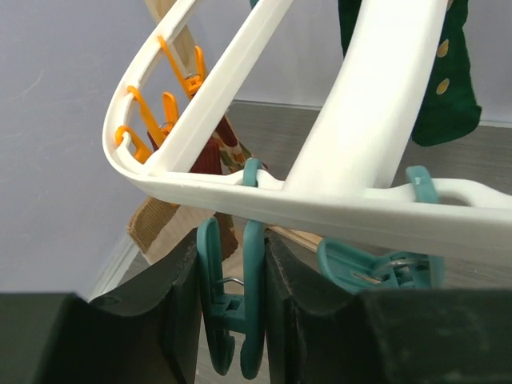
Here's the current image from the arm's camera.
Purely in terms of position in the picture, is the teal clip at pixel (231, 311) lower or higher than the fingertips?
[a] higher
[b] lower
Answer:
b
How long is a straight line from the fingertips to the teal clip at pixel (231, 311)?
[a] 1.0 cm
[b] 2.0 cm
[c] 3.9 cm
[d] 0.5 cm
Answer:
c
